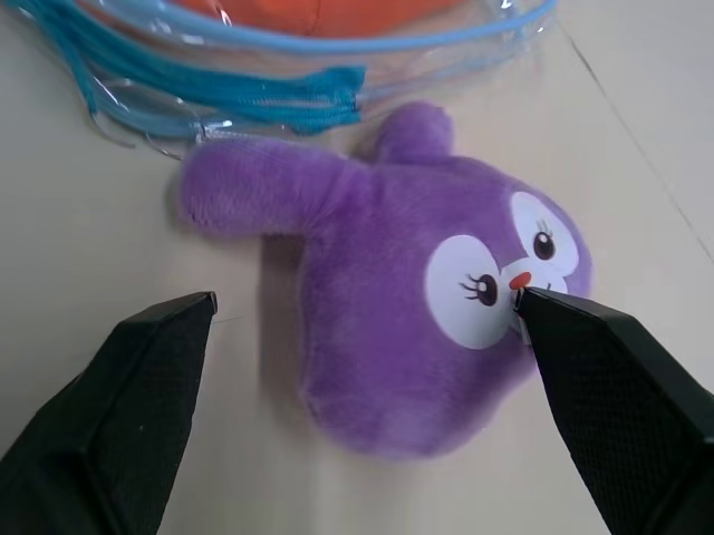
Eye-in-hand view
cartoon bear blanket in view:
No
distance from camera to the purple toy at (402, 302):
10.7cm
